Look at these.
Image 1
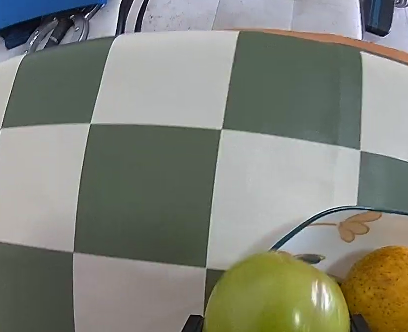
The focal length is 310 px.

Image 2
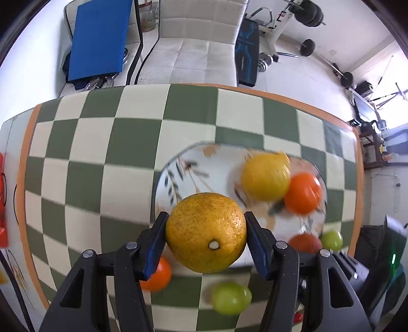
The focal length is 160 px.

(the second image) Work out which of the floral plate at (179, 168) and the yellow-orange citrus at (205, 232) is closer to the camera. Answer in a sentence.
The floral plate at (179, 168) and the yellow-orange citrus at (205, 232) differ in depth, and the closer of them is the yellow-orange citrus.

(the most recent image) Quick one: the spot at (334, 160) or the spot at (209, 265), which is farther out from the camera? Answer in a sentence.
From the camera's viewpoint, the farther of the spot at (209, 265) and the spot at (334, 160) is the spot at (334, 160).

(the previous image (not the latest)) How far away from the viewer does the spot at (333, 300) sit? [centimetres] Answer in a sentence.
The scene depth at the spot at (333, 300) is 8.3 centimeters.

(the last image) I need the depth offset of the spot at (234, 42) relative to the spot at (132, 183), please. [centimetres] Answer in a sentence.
The extra depth of the spot at (234, 42) over the spot at (132, 183) is 38.2 centimeters.

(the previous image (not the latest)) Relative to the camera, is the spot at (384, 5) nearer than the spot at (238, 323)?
No.

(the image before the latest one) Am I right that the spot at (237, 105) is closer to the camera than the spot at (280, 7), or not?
Yes.

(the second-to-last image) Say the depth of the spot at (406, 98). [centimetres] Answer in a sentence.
Along the camera's viewing axis, the spot at (406, 98) is 16.2 centimeters out.

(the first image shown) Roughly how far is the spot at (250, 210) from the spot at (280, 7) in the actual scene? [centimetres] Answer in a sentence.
From the spot at (250, 210) to the spot at (280, 7) it is 50.2 centimeters.

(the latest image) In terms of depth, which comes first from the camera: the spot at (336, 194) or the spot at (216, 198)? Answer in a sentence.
Out of the spot at (336, 194) and the spot at (216, 198), closest to the camera is the spot at (216, 198).

